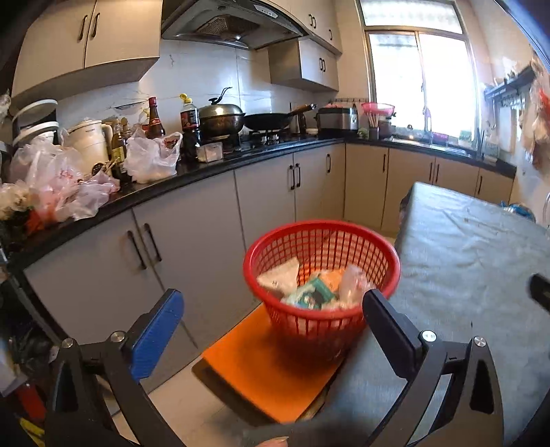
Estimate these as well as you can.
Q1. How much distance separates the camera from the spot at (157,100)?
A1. 84.6 cm

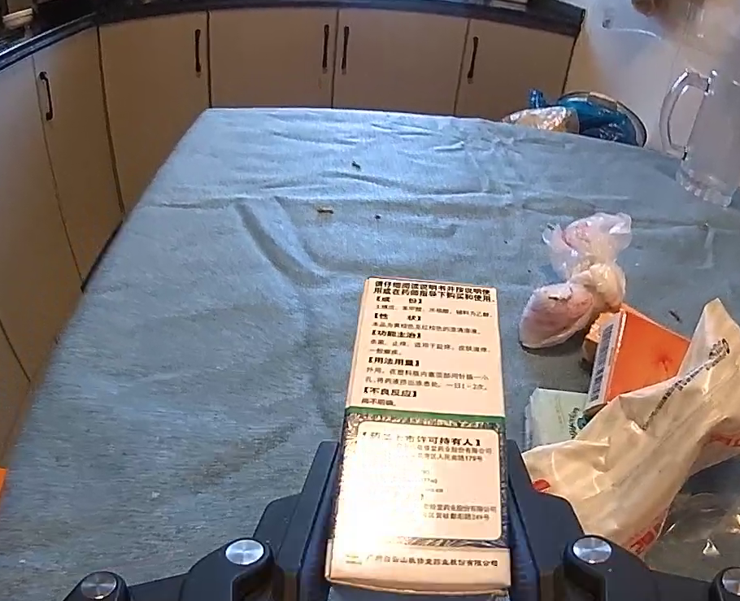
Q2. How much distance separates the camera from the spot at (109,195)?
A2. 145.6 cm

